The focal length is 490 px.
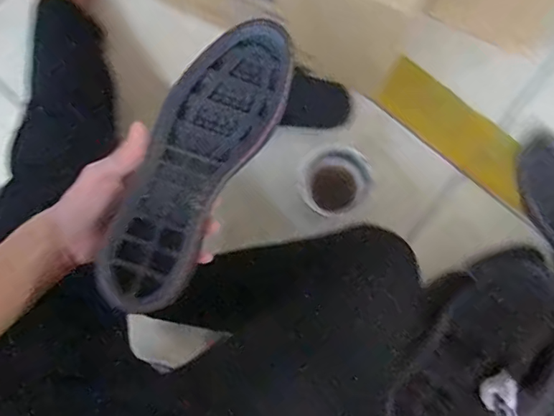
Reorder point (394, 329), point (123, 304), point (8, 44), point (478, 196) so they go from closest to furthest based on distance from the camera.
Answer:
point (123, 304), point (394, 329), point (478, 196), point (8, 44)

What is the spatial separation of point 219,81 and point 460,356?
0.414 meters

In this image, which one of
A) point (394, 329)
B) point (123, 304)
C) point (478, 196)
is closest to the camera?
point (123, 304)

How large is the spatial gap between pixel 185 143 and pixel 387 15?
33.8 centimetres

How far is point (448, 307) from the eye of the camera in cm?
63.6

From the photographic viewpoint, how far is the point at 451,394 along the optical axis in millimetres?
552

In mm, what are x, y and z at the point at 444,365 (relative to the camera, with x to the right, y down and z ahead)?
(194, 183, 571)

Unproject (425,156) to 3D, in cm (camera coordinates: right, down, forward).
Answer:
(23.6, -8.3, 78.2)

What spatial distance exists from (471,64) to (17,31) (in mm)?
800

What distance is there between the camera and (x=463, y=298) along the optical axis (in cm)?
65.0

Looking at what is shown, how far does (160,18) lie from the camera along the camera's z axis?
100.3 centimetres

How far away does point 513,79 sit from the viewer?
84.8 centimetres

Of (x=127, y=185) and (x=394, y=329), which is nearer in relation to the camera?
(x=127, y=185)

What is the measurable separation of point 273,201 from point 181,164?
0.316 m

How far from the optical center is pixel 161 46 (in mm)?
1030

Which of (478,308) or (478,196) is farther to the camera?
(478,196)

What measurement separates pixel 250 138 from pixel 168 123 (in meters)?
0.075

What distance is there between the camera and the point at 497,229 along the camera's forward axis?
2.510ft

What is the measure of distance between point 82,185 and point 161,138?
79 mm

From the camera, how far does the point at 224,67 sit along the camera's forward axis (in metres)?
0.455

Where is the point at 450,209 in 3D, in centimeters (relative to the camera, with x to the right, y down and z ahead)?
(27.6, 0.3, 78.2)

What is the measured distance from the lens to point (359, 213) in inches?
29.74

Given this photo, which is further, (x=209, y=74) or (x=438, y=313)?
(x=438, y=313)
